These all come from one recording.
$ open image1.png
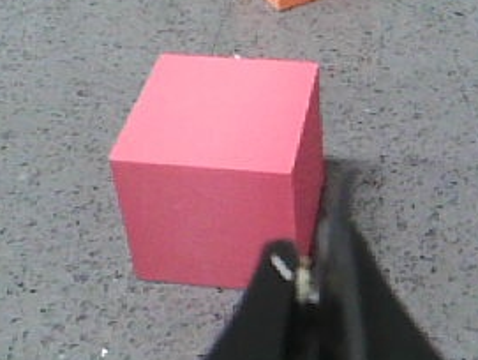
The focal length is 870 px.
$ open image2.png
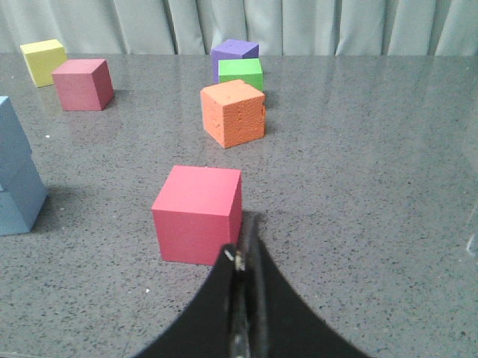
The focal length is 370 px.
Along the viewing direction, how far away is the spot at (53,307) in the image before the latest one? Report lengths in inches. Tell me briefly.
About 12.8 inches.
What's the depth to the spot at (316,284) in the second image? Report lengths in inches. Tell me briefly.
Around 11.6 inches.
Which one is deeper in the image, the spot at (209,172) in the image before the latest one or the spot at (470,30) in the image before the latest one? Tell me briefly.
The spot at (470,30) in the image before the latest one, by depth.
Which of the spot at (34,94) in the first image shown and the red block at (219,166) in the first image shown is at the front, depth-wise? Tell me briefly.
The red block at (219,166) in the first image shown.
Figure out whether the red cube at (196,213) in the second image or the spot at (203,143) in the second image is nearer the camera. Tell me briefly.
Should be the red cube at (196,213) in the second image.
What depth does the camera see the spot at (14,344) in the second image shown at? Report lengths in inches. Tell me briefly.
It's about 10.3 inches away.
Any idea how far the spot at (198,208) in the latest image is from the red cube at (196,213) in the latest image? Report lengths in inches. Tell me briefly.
I'd say 0.2 inches.
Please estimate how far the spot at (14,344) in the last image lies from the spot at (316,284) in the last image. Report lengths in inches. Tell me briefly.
Looks like 8.9 inches.
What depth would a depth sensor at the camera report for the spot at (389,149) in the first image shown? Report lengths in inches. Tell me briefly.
Looks like 14.5 inches.
